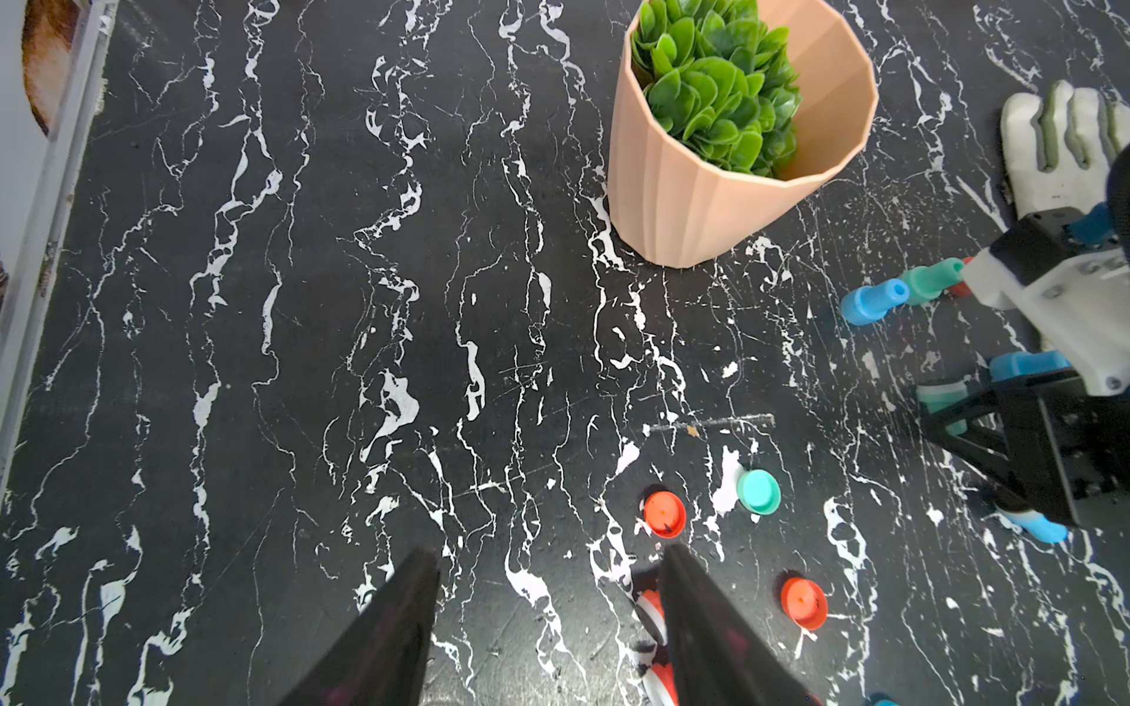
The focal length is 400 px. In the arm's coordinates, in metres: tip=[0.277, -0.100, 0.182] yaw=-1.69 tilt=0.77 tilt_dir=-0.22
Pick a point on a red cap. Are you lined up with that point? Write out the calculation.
Red cap: at (665, 513)
Where the gripper would land if lowered straight down: (529, 510)
Gap right in the image: about 0.088 m
Gap up in the image: about -0.003 m
Image right, in the arm's axes = (cos(yaw), sin(yaw)) = (cos(-1.69), sin(-1.69)) = (-0.119, -0.993)
Image up, in the arm's axes = (-sin(yaw), cos(yaw)) = (0.993, -0.119)
Move = gap right * image right + gap up * image up = 0.088 * (-0.119, -0.993) + (-0.003) * (0.993, -0.119) = (-0.013, -0.087) m
Target = tip + move = (0.277, -0.100) + (-0.013, -0.087) = (0.264, -0.187) m
Distance to move = sqrt((-0.013)^2 + (-0.087)^2) = 0.088 m
Lined up (within 0.02 m)? 0.088 >= 0.02, so no
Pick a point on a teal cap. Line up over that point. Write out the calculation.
Teal cap: at (759, 491)
Where the gripper would land if lowered straight down: (529, 510)
Gap right in the image: about 0.153 m
Gap up in the image: about 0.010 m
Image right, in the arm's axes = (cos(yaw), sin(yaw)) = (cos(-1.69), sin(-1.69)) = (-0.119, -0.993)
Image up, in the arm's axes = (-sin(yaw), cos(yaw)) = (0.993, -0.119)
Move = gap right * image right + gap up * image up = 0.153 * (-0.119, -0.993) + 0.010 * (0.993, -0.119) = (-0.008, -0.153) m
Target = tip + move = (0.277, -0.100) + (-0.008, -0.153) = (0.269, -0.253) m
Distance to move = sqrt((-0.008)^2 + (-0.153)^2) = 0.153 m
Lined up before moving (within 0.02 m)? 0.153 >= 0.02, so no
